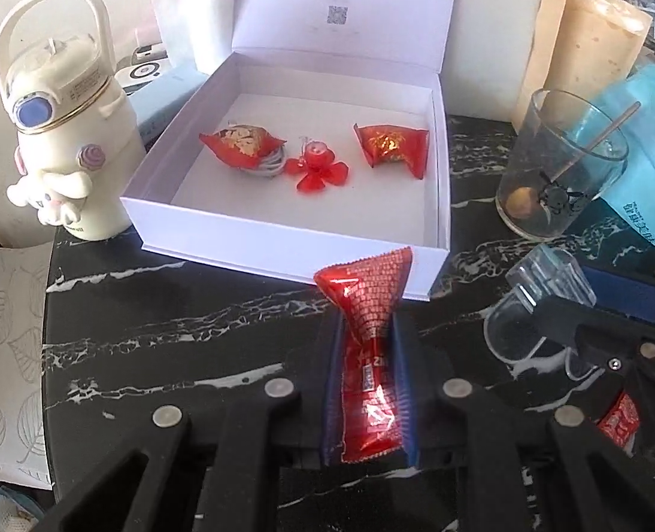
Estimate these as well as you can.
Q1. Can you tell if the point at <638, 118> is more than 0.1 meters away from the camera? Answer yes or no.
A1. Yes

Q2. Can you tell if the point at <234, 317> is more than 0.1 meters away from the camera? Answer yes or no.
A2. Yes

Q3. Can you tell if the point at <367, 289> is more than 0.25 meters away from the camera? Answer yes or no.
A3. No

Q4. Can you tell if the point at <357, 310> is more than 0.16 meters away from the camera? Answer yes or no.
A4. No

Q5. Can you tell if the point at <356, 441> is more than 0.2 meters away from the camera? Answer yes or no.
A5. No

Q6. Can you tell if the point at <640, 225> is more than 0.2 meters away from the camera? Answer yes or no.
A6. Yes

